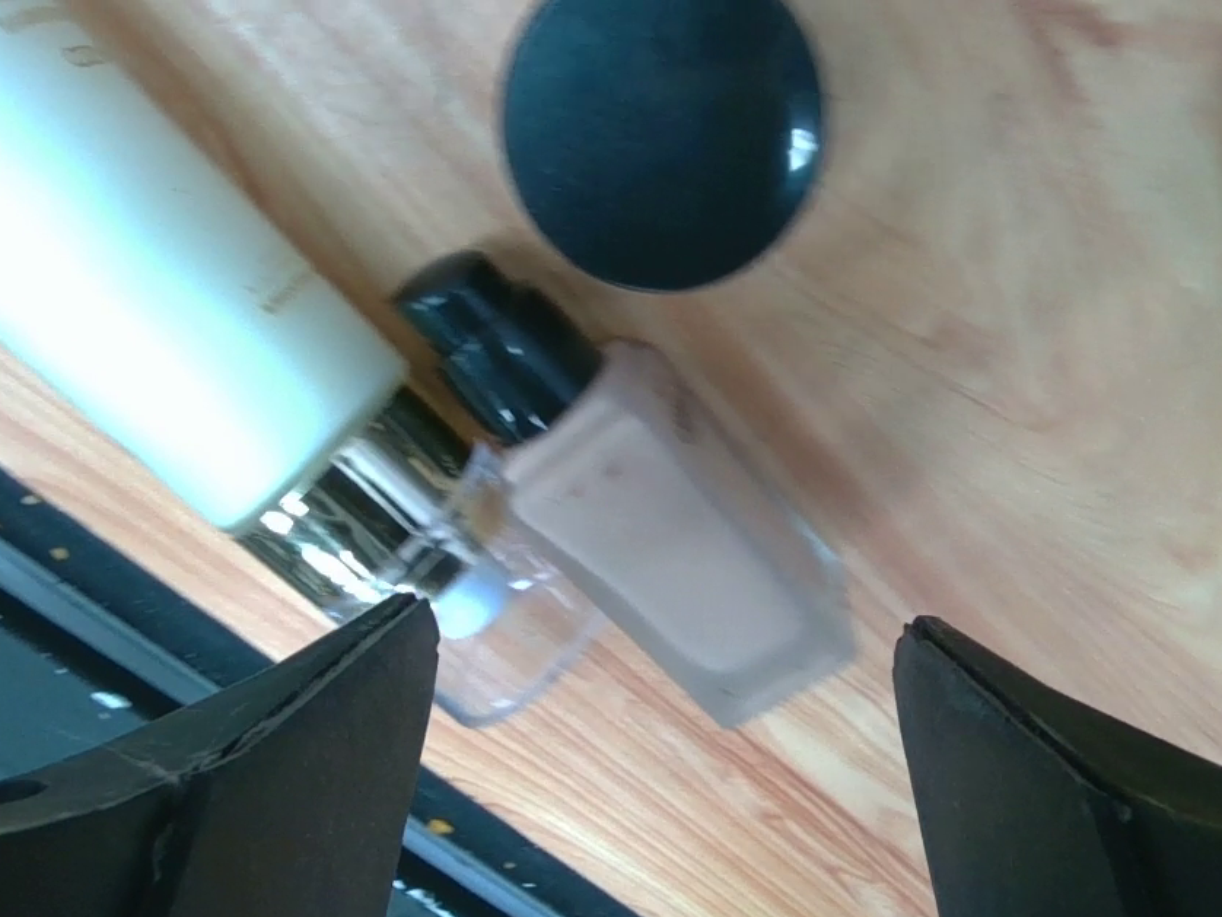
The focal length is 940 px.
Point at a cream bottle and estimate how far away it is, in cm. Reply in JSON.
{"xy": [53, 242], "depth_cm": 13.1}
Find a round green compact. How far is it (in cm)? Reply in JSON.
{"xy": [661, 136], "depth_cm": 12.6}
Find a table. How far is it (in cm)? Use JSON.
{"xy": [1060, 285], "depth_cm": 16.8}
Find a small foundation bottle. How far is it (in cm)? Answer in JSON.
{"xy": [689, 547], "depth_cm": 16.5}
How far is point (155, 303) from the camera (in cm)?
13.4
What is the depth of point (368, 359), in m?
0.151
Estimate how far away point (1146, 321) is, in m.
0.171
